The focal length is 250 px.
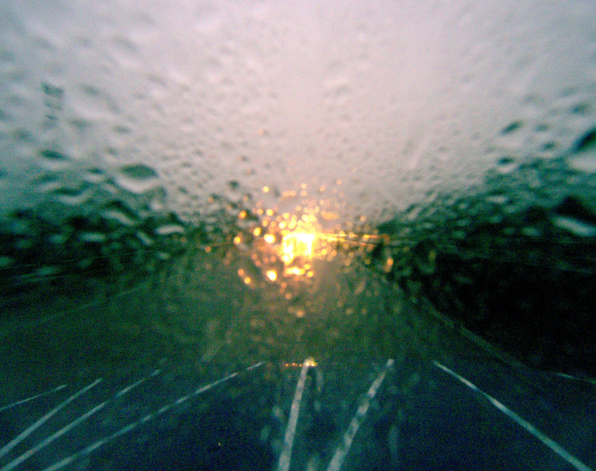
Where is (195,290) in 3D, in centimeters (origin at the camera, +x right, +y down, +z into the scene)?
(-313, 168, 773)

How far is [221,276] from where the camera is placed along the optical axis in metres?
9.99

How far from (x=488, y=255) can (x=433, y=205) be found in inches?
1494

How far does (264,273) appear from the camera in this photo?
409 inches

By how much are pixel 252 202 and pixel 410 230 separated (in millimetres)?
30915

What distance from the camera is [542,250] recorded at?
17.6 meters

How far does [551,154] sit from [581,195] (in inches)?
278

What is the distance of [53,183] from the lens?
1593 centimetres

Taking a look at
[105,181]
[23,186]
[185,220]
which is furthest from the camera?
[185,220]

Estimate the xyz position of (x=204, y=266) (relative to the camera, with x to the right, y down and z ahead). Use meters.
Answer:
(-4.95, 1.65, 13.45)

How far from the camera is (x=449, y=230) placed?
36302 millimetres

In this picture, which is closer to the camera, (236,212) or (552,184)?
(552,184)

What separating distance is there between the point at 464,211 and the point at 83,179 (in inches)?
1510

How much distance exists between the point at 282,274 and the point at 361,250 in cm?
1003

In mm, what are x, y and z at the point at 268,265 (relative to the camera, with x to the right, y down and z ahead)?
(-1499, 1548, 13028)

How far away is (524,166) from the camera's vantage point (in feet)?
79.9

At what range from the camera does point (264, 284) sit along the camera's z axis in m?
8.09

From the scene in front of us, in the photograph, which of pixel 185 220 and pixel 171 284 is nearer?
pixel 171 284

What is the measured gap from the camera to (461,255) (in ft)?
39.1

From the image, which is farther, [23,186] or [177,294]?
[23,186]

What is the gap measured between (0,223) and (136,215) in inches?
350

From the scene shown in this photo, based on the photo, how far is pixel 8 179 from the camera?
13398 millimetres

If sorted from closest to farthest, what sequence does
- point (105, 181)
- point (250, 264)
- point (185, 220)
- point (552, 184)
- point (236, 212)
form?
point (250, 264) → point (105, 181) → point (552, 184) → point (185, 220) → point (236, 212)
